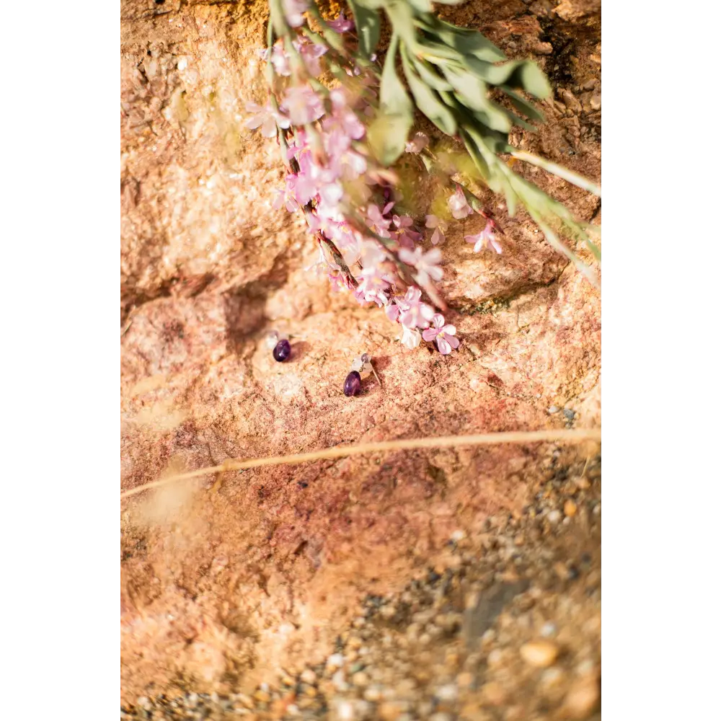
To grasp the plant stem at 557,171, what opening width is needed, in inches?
about 0.1 in
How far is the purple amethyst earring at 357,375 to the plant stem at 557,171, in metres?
about 0.109 m
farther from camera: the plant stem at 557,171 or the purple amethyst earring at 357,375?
the purple amethyst earring
